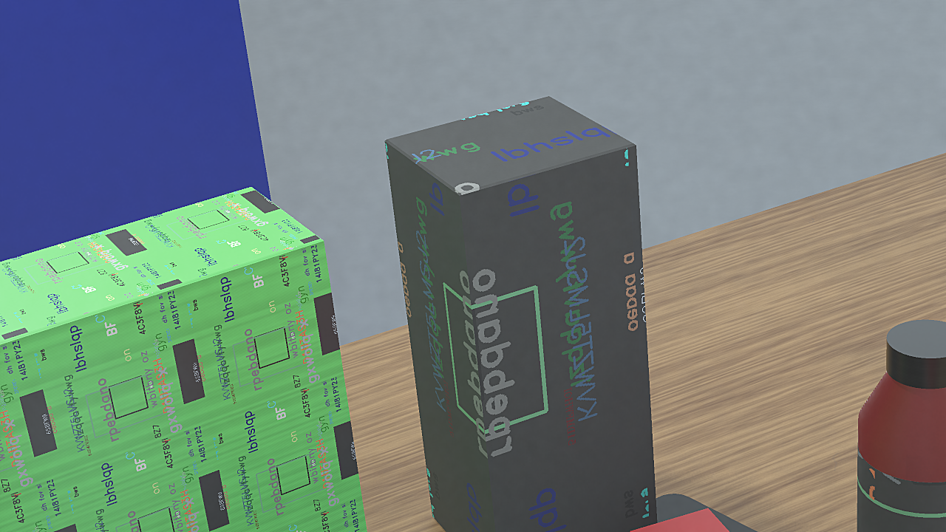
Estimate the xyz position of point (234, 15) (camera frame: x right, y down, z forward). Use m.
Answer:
(-0.303, -0.318, 2.095)

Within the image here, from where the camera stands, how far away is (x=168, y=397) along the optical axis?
0.542 m

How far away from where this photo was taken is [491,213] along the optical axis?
619 millimetres

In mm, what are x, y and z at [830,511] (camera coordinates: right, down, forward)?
(157, 108, 723)

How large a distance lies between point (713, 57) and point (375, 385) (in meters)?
2.552

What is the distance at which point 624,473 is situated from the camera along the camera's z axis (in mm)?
696

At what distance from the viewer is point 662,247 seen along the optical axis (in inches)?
38.51

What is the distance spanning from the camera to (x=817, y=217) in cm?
99.4

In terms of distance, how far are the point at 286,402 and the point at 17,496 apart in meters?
0.094

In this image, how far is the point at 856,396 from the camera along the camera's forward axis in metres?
0.807

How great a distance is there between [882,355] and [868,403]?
0.707ft

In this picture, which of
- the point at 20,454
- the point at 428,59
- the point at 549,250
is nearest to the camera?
the point at 20,454

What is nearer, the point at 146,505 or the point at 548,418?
the point at 146,505

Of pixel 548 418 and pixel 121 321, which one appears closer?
pixel 121 321

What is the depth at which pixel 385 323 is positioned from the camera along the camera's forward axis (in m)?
2.408

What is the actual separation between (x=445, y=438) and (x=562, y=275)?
10.1cm

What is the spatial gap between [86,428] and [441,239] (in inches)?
6.63

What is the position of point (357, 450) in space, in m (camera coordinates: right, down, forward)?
(-0.057, 0.090, 0.806)

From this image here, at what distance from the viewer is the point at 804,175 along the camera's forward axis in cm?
274.2

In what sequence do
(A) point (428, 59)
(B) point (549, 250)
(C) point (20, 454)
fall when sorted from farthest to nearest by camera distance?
(A) point (428, 59) > (B) point (549, 250) > (C) point (20, 454)

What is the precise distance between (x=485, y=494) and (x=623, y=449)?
0.205 feet

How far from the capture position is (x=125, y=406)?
535 millimetres
